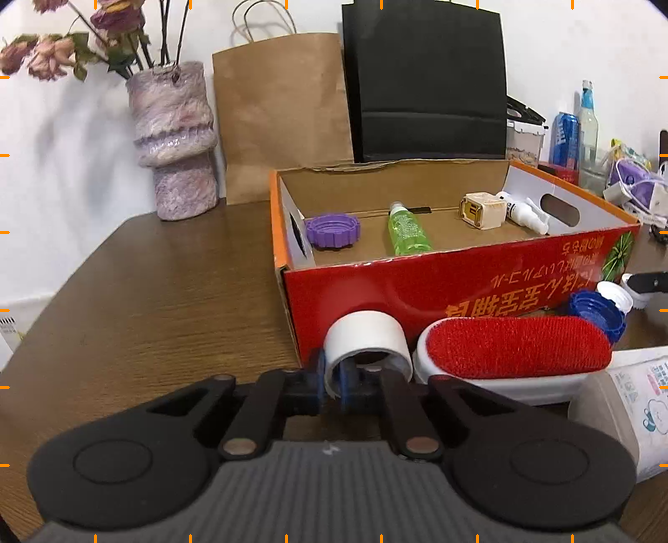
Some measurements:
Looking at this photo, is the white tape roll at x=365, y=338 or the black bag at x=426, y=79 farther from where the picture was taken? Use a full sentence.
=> Of the white tape roll at x=365, y=338 and the black bag at x=426, y=79, the one sitting further away is the black bag.
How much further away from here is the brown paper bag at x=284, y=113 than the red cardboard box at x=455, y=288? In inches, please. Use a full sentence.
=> The front-to-back separation from the red cardboard box at x=455, y=288 back to the brown paper bag at x=284, y=113 is 10.0 inches.
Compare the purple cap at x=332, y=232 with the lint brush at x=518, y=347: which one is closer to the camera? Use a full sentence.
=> Between the purple cap at x=332, y=232 and the lint brush at x=518, y=347, the one that comes first in depth is the lint brush.
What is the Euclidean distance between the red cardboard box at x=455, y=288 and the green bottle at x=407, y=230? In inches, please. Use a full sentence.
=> The direct distance between the red cardboard box at x=455, y=288 and the green bottle at x=407, y=230 works out to 4.4 inches.
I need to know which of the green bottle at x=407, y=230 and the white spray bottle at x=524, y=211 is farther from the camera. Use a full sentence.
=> Between the green bottle at x=407, y=230 and the white spray bottle at x=524, y=211, the greater distance from the camera belongs to the white spray bottle.
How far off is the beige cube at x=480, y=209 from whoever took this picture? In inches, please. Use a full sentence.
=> The distance from the camera to the beige cube at x=480, y=209 comes out to 12.6 inches.
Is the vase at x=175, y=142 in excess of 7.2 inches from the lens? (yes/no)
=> Yes.
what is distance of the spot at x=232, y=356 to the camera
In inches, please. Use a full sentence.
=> As far as I can tell, the spot at x=232, y=356 is 7.7 inches from the camera.
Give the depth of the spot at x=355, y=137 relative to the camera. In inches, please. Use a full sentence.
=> The camera is separated from the spot at x=355, y=137 by 17.1 inches.
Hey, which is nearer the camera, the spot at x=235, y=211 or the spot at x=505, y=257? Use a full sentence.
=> In this photo, of the spot at x=235, y=211 and the spot at x=505, y=257, the one closer to the camera is the spot at x=505, y=257.
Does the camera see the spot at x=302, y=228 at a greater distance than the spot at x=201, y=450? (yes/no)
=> Yes.
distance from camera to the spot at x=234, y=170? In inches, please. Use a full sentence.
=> Seen from the camera, the spot at x=234, y=170 lies at a depth of 18.3 inches.
